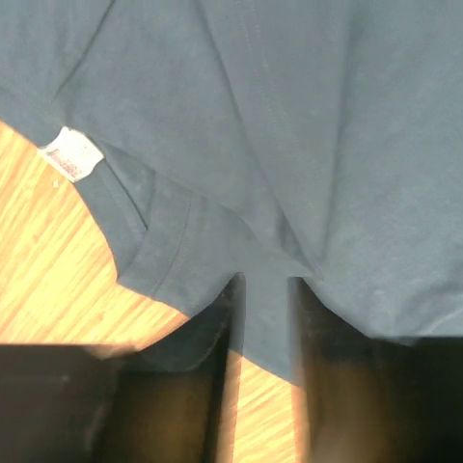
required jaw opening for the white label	2.8 cm
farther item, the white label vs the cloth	The white label
